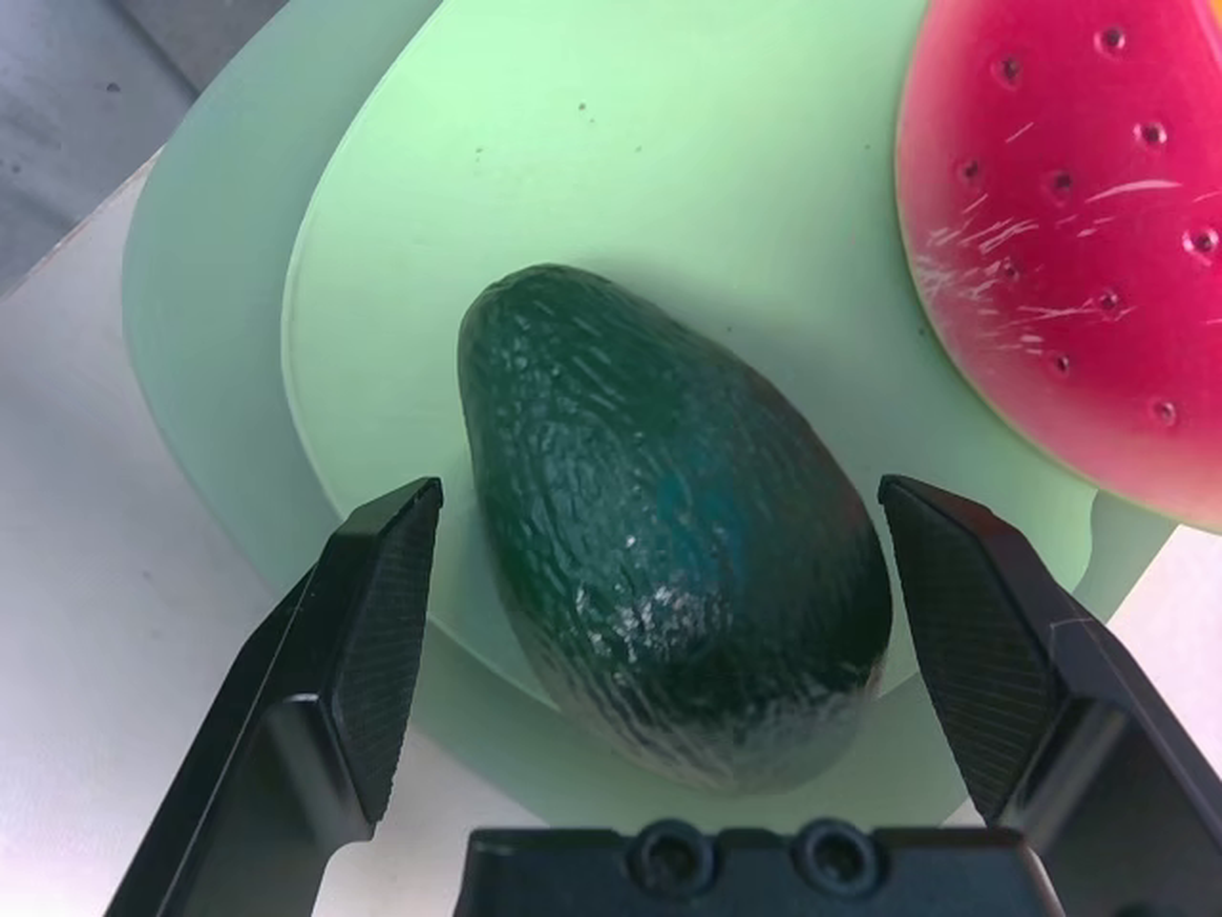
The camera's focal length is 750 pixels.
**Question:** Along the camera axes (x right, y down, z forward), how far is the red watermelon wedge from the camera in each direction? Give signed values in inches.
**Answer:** 3.0, -2.0, 4.9

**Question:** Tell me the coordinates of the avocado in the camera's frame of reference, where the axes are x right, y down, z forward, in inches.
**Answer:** 0.5, 0.6, 3.8

